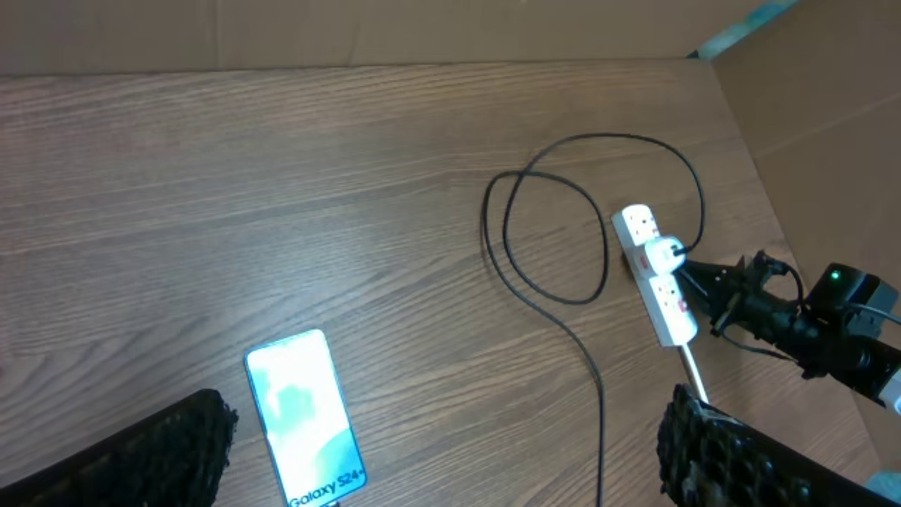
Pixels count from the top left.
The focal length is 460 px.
- tell me up or down in the wrist image to point at the phone at column 317, row 459
= down
- Does the end effector have to travel left to line up with the phone at column 317, row 459? True or false?
= True
- Tell me the along-axis distance from the gripper's tips to the phone at column 317, row 459. Measure in centimeters. Roughly is fine. Leave out the unit.
= 23
